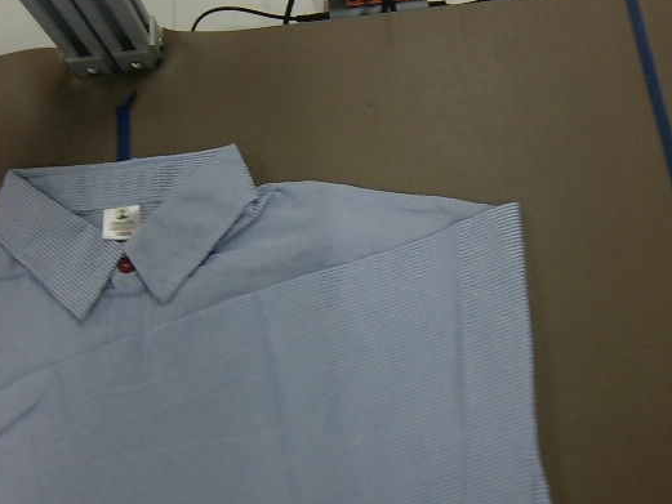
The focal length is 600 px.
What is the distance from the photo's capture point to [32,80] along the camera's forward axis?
1.542 feet

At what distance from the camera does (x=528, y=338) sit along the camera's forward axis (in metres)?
0.392

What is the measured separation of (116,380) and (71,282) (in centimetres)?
7.8

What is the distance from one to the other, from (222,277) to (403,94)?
0.628 feet

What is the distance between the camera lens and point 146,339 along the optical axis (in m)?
0.410

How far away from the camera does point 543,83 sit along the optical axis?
0.445 meters

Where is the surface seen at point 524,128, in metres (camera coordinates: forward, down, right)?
(0.436, -0.092, 0.140)

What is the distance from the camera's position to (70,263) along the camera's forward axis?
43.0 centimetres

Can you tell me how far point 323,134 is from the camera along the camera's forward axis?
445 mm

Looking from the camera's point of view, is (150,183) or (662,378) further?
(150,183)

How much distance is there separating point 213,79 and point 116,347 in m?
0.211

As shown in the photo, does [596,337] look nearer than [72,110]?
Yes

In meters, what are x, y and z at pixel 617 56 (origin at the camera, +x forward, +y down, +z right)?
(0.447, -0.151, 0.216)

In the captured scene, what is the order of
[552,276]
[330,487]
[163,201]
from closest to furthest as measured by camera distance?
[330,487] < [552,276] < [163,201]

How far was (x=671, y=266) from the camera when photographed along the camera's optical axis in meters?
0.400

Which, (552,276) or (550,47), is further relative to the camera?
(550,47)

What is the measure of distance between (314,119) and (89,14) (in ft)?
0.538

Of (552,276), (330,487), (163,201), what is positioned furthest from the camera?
(163,201)

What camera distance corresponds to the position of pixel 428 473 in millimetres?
370

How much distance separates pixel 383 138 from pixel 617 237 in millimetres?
181

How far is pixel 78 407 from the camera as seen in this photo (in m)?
0.400

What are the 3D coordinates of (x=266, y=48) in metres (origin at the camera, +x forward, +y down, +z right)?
(0.468, -0.159, -0.054)

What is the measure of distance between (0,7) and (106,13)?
29.7 centimetres
